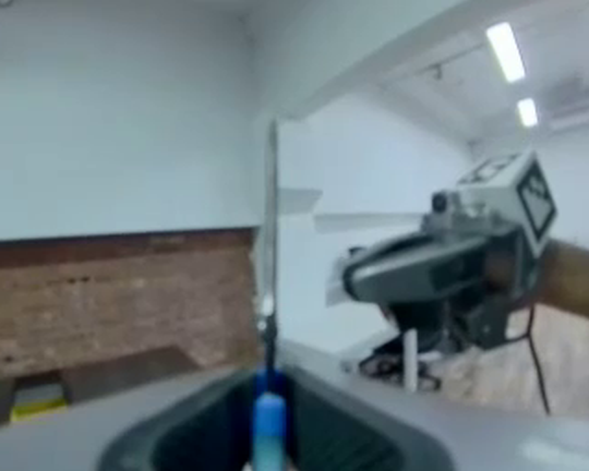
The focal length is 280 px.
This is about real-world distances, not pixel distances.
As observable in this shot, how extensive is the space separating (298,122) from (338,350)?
137.0cm

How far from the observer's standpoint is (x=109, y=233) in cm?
113.4

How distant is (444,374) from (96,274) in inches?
100.34

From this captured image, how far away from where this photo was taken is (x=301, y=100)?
4.908 feet

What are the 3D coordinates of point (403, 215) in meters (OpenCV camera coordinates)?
(1.230, -0.225, 3.059)

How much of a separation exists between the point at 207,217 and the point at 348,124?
5.674 ft

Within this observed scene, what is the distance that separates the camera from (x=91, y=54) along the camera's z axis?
1090 mm

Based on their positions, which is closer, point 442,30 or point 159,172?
point 442,30

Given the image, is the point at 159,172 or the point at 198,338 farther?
the point at 198,338

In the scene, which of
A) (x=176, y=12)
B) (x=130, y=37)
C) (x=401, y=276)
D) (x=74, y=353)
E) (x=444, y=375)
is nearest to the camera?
(x=401, y=276)

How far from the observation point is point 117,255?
1.254 m

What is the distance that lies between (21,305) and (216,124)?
1.442 meters

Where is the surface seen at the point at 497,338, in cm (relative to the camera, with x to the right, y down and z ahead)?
(18.6, 9.4, 22.0)

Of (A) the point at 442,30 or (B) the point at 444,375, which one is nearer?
(A) the point at 442,30

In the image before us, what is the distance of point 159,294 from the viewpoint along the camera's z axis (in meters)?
1.384

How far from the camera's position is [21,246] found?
0.943 metres

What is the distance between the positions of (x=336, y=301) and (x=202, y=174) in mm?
1314

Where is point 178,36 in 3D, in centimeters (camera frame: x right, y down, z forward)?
(-71.4, -127.6, 143.8)

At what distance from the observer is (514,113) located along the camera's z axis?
4.162 meters

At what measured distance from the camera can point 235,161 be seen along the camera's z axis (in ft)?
5.382

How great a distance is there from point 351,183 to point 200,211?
1.469 m

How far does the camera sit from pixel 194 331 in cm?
149.0

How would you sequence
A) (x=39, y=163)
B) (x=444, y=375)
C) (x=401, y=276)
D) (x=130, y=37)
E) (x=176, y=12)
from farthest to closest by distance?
(x=444, y=375) > (x=176, y=12) > (x=130, y=37) > (x=39, y=163) > (x=401, y=276)
